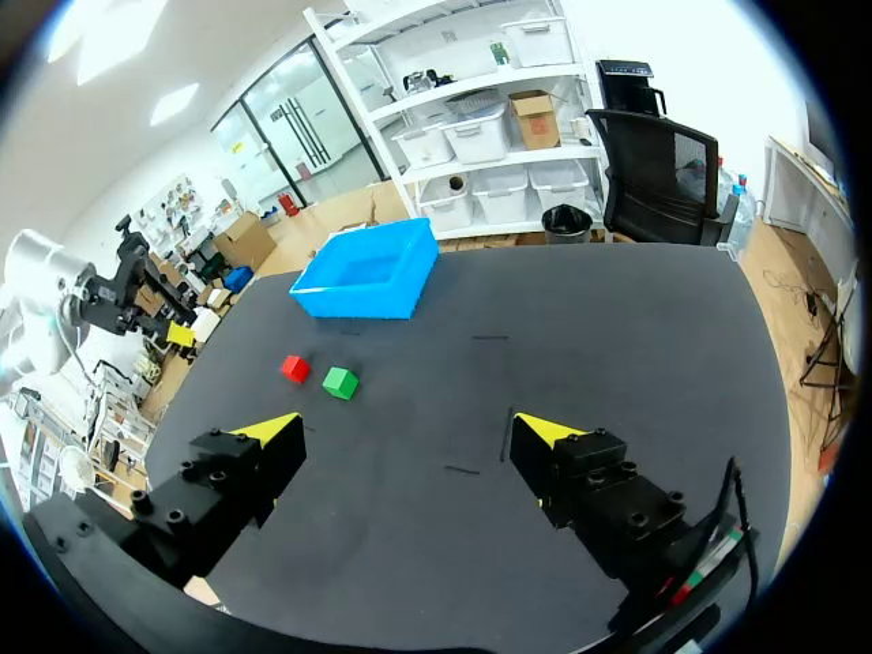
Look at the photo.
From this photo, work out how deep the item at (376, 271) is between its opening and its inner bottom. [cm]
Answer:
7
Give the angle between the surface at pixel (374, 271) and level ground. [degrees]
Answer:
3
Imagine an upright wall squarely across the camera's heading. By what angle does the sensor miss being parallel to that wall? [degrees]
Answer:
45
